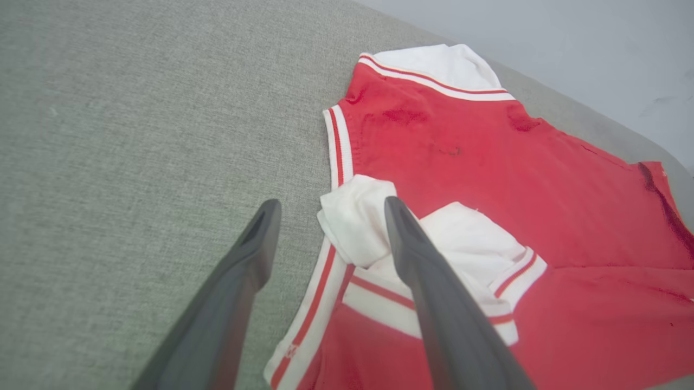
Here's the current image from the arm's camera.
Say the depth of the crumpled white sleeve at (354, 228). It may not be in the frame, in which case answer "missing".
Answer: Maybe 14.5 cm.
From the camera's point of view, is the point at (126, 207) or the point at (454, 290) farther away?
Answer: Looks like the point at (126, 207).
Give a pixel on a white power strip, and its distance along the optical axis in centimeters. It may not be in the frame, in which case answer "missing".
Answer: missing
